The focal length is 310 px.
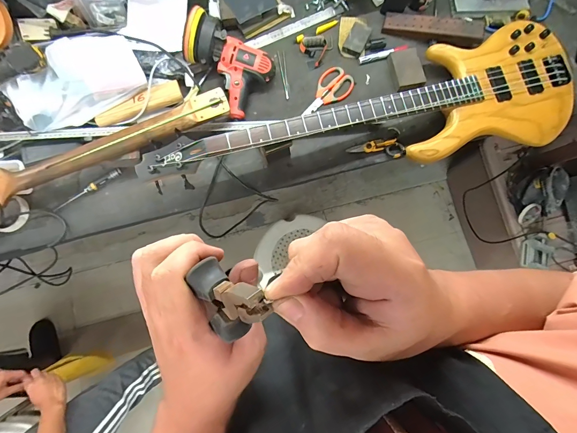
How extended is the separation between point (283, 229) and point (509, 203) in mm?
831

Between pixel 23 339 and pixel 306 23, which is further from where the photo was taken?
pixel 23 339

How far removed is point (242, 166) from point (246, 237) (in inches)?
31.57

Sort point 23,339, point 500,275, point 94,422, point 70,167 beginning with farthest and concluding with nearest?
point 23,339, point 94,422, point 70,167, point 500,275

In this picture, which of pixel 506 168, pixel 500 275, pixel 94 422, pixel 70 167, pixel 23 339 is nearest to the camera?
pixel 500 275

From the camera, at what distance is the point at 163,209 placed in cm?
74.1

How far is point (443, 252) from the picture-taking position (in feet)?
4.87

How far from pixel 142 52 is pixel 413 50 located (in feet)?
2.23

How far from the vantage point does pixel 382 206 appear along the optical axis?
1516mm

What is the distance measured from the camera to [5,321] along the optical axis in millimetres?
1424

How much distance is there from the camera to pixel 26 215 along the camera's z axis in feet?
2.37

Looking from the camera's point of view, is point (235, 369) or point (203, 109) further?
point (203, 109)

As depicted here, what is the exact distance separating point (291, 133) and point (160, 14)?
1.420 feet

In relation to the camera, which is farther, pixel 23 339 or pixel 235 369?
pixel 23 339

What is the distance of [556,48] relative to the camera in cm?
79.2

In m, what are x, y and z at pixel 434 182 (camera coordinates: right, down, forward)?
(0.721, -0.166, 1.540)

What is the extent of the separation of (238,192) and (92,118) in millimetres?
365

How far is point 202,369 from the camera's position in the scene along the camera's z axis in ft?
0.72

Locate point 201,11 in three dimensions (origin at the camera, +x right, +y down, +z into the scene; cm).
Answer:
(-20.1, -47.1, 72.1)

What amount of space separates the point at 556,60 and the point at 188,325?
3.459 feet

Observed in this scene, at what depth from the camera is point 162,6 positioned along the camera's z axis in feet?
2.40

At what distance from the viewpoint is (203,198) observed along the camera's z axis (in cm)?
73.9

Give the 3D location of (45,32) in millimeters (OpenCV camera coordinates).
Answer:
(-593, -450, 772)
